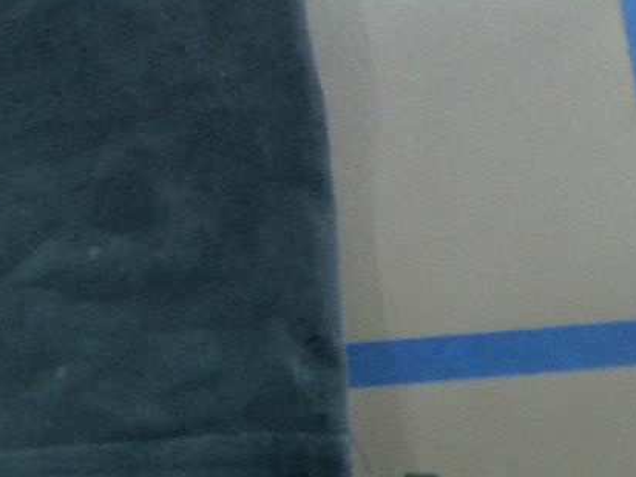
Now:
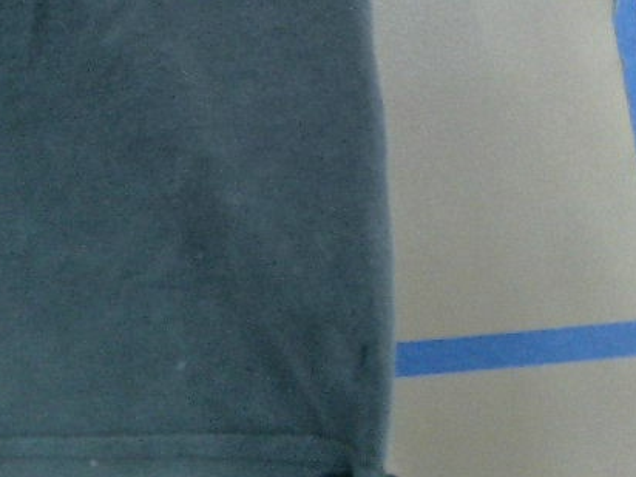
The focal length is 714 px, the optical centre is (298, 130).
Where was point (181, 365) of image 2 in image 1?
[66, 369]
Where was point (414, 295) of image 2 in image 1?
[353, 285]
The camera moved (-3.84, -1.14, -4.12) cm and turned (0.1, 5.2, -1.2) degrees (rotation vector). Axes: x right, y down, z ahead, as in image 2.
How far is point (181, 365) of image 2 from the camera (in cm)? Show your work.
Same point in image 1: (66, 369)
Lens distortion: small
Corrected for the turn = (66, 369) rotated by (-0.1, -5.2, 1.2) degrees = (-13, 373)
Parallax in x = -13 - 181 = -194 px
Pixels from centre = -13 - 298 = -311 px
Depth = (focal length * move right - pixels from centre * move ahead) / parallax = (714 * (-3.84) - (-311) * (-4.12)) / (-194) = (-2741.76 - 1281.32) / (-194) = -4023.08 / (-194) = 20.7 cm
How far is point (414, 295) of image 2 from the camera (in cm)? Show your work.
Same point in image 1: (353, 285)
Lens distortion: small
Corrected for the turn = (353, 285) rotated by (-0.1, -5.2, 1.2) degrees = (285, 286)
Parallax in x = 285 - 414 = -129 px
Pixels from centre = 285 - 298 = -13 px
Depth = (focal length * move right - pixels from centre * move ahead) / parallax = (714 * (-3.84) - (-13) * (-4.12)) / (-129) = (-2741.76 - 53.56) / (-129) = -2795.32 / (-129) = 21.7 cm
